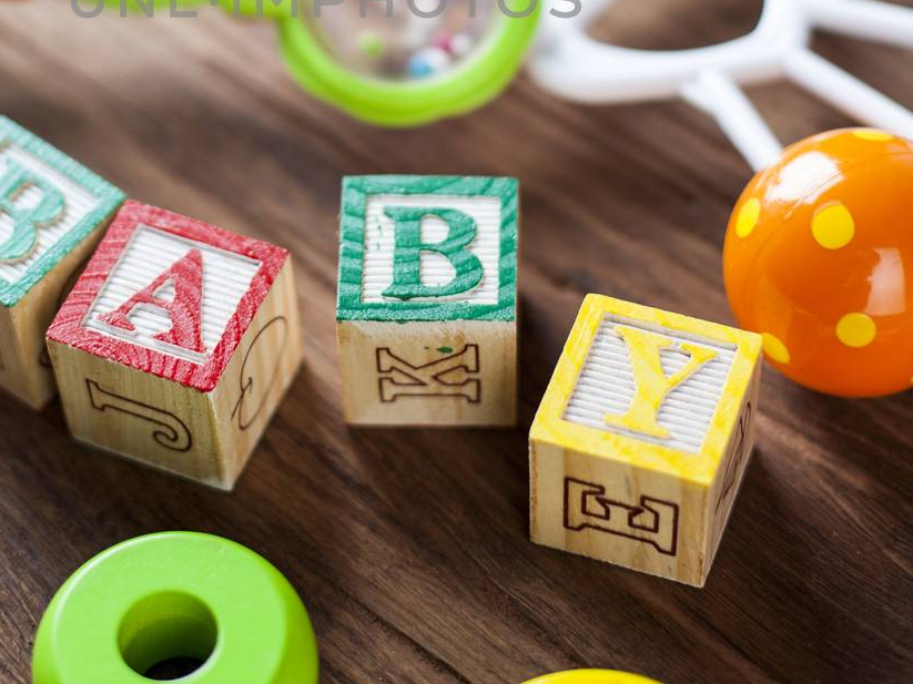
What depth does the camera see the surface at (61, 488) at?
approx. 0.533 meters
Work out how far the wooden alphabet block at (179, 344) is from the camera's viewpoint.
approx. 0.512 meters
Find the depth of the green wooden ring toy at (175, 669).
approx. 0.508 meters
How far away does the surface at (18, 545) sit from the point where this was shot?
approx. 0.526 meters
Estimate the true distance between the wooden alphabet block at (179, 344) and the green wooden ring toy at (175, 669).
approx. 0.055 meters
